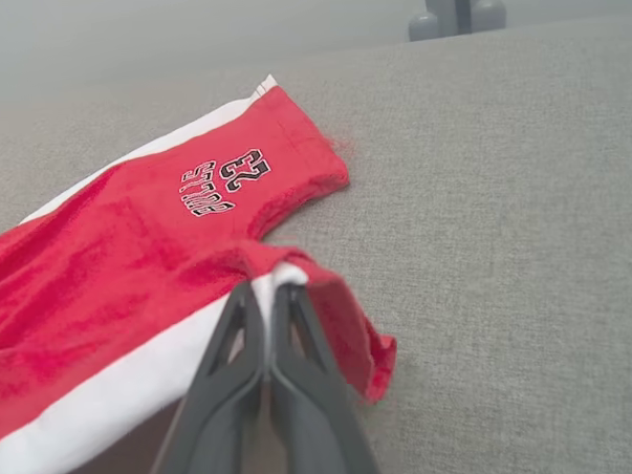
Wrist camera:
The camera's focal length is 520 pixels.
- Is it the point at 300,88 or the garment at pixel 220,192 that's farther from the camera?
- It's the point at 300,88.
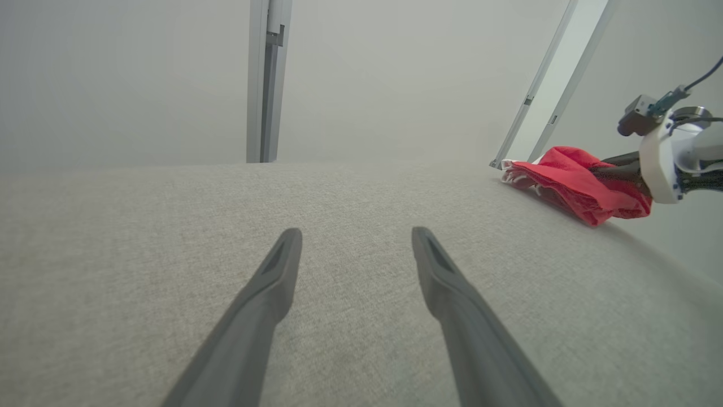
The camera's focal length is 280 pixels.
- Is it the plain pale grey wall at pixel 142,74 or the upright metal post at pixel 265,79 that's farther from the camera?
- It's the upright metal post.
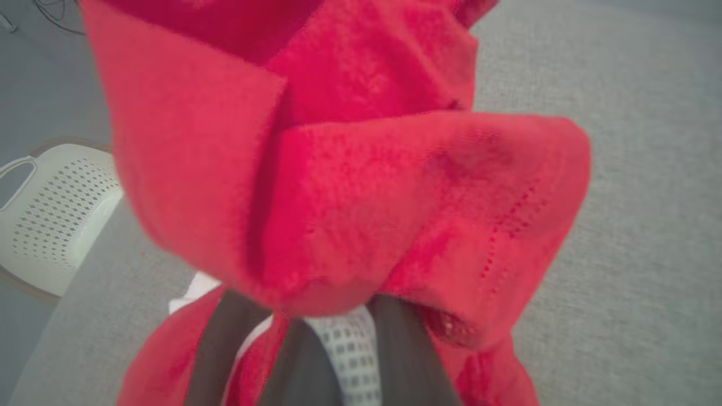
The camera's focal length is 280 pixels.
- Is it the point at 648,335 or the point at 625,61 that's farther from the camera?
- It's the point at 625,61.
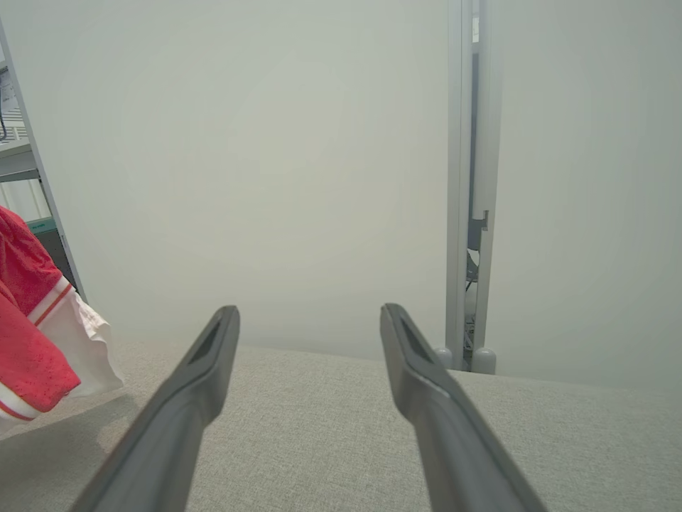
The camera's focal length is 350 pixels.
- Is it the point at 557,122 or the point at 455,364 that's farther from the camera?
- It's the point at 455,364.
